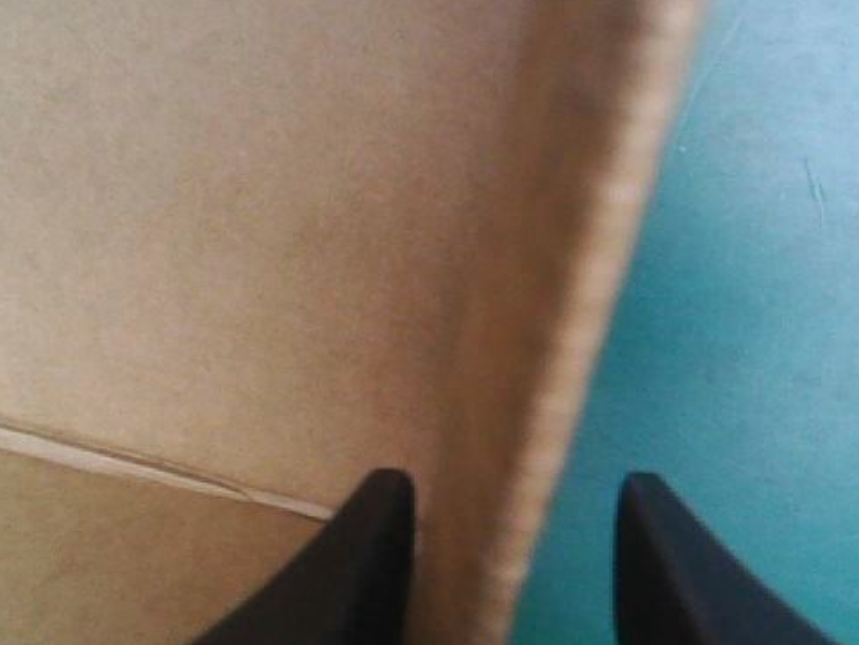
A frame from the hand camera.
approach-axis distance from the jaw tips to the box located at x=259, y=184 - 2.3 in
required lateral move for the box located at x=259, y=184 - Left
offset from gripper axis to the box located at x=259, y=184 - Left by 1.9 in / up by 1.4 in
